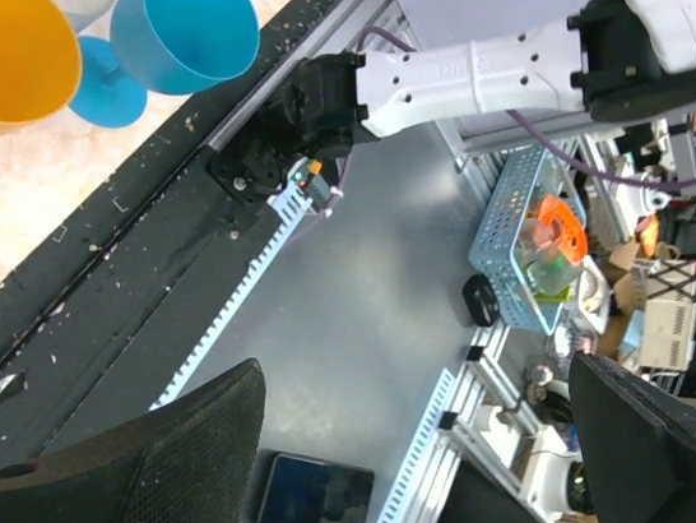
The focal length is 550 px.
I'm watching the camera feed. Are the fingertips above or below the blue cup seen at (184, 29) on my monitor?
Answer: The fingertips appear below the blue cup seen at (184, 29) in the photo.
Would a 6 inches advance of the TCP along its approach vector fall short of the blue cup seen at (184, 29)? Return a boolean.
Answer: True
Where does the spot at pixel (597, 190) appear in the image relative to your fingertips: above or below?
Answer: The spot at pixel (597, 190) appears above the fingertips in the image.
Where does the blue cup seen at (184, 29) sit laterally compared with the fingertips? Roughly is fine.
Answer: My estimate is 7 inches to the left.
